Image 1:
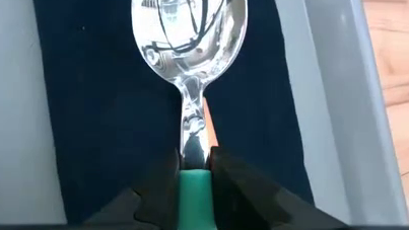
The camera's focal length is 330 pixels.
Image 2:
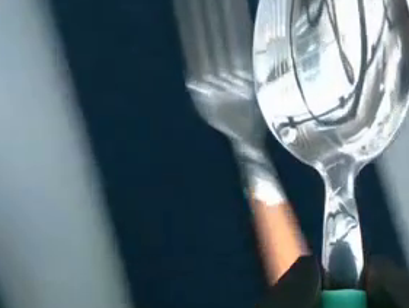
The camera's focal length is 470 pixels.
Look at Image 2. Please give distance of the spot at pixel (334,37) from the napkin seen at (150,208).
Looks like 4.0 inches.
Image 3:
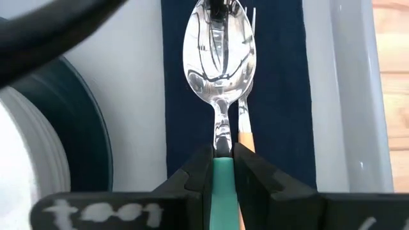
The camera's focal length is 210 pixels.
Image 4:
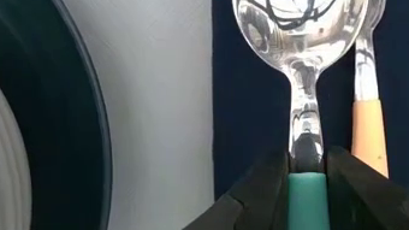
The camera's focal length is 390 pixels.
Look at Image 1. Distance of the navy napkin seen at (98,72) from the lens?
Looks like 5.2 inches.
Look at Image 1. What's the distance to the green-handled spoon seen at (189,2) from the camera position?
Looks like 4.4 inches.
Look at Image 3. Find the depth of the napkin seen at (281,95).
Close to 6.7 inches.
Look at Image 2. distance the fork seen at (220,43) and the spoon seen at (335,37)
Best guess: 4.0 inches.
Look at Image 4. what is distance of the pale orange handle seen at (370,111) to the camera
Roughly 5.8 inches.
